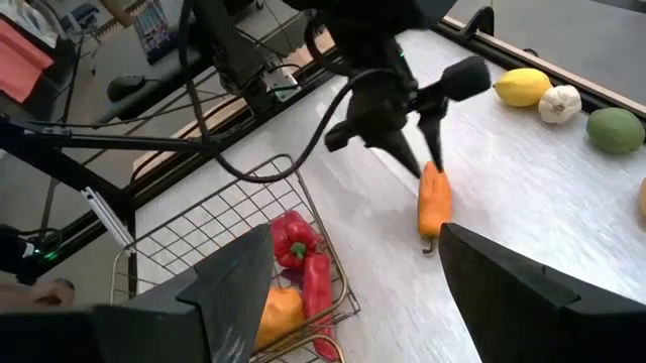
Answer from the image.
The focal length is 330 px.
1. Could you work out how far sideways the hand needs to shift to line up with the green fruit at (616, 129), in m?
0.326 m right, roughly.
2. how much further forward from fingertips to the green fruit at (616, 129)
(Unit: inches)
The green fruit at (616, 129): 11.1 in.
